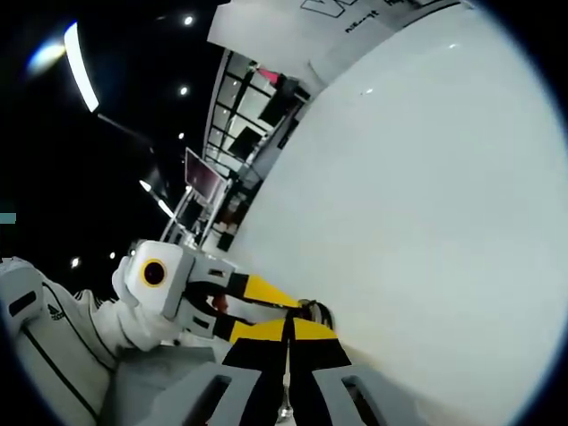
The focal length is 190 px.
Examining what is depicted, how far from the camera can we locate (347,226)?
0.170 meters

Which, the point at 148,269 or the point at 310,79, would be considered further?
the point at 310,79

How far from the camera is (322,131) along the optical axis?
0.432 m

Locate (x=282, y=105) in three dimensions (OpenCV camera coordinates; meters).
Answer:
(-0.027, -1.854, 2.866)

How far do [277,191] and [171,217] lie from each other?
565.6cm

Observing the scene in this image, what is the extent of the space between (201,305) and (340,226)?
163 millimetres

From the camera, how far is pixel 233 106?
3.651 metres

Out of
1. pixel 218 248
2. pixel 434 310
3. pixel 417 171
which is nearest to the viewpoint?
pixel 434 310

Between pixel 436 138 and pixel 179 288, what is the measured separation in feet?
0.931

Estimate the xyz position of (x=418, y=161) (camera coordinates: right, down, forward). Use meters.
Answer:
(0.113, -0.046, 0.126)

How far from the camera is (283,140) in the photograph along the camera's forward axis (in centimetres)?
211.4

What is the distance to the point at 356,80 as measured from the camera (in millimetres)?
439

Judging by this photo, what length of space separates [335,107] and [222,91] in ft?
13.046

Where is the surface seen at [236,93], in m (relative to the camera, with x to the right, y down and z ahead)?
(-1.003, -2.536, 3.323)

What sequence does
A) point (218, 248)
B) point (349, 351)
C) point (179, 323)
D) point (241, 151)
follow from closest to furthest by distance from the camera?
point (349, 351) < point (179, 323) < point (241, 151) < point (218, 248)

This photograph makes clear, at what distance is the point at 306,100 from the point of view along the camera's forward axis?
215.8cm

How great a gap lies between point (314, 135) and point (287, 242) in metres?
0.334

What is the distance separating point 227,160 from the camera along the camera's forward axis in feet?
16.770

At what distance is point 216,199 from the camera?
887 mm

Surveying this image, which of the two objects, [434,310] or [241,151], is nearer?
[434,310]

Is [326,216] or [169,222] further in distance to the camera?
[169,222]

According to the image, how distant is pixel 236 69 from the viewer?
275.7 centimetres

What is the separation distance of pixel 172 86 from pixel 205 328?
3.604 m
